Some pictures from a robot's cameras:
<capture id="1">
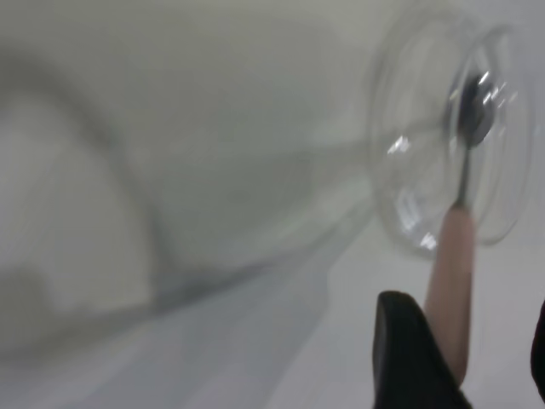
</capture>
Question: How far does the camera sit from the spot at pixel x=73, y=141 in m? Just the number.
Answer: 0.103

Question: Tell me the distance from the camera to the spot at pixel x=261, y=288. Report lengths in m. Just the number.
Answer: 0.146

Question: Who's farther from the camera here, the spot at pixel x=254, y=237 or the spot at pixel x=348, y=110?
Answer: spot at pixel x=348, y=110

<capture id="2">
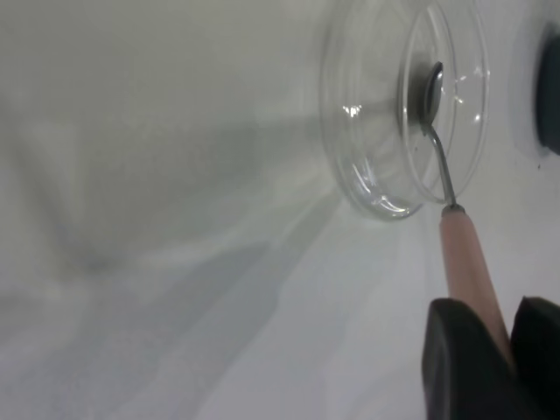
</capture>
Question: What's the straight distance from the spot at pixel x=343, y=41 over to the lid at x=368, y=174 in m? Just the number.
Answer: 0.049

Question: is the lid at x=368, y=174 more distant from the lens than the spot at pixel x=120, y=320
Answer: Yes.

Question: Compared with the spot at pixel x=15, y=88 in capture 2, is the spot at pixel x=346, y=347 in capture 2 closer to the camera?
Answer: No.

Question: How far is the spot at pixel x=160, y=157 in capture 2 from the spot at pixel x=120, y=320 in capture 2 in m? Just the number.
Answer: 0.039

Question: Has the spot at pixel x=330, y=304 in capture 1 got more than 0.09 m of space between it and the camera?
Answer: Yes.

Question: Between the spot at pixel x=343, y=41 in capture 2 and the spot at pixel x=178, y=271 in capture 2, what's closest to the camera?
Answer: spot at pixel x=178, y=271 in capture 2

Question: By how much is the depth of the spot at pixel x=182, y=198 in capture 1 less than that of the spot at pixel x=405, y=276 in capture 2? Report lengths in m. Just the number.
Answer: 0.111

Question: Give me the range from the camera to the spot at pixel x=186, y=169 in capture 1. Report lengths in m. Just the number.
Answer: 0.123

